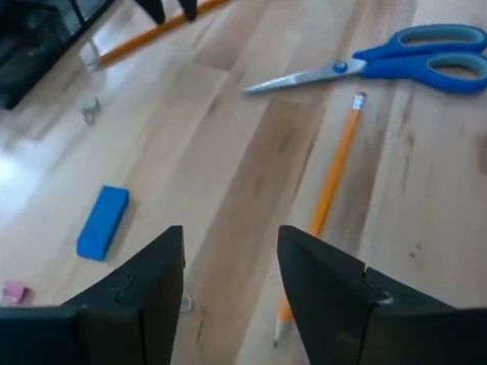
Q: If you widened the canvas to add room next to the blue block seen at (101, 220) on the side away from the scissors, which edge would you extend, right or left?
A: left
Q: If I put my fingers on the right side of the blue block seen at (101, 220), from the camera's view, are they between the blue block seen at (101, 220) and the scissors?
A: yes
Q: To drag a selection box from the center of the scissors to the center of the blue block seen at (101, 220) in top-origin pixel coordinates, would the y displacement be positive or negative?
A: positive
